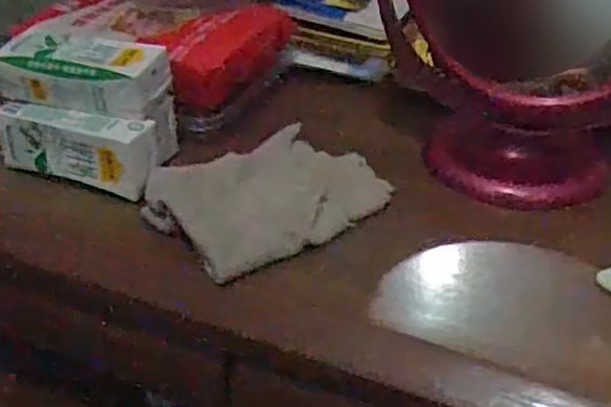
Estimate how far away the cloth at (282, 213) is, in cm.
49.4
